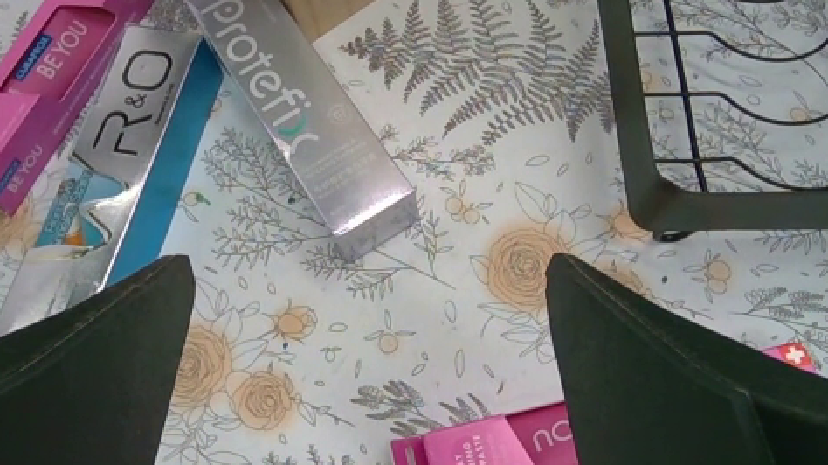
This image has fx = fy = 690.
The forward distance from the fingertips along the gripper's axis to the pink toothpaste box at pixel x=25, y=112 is 7.1in.
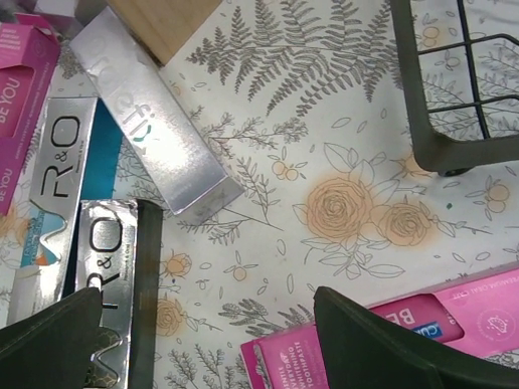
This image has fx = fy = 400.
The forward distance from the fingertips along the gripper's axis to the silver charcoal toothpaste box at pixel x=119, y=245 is 3.3in.
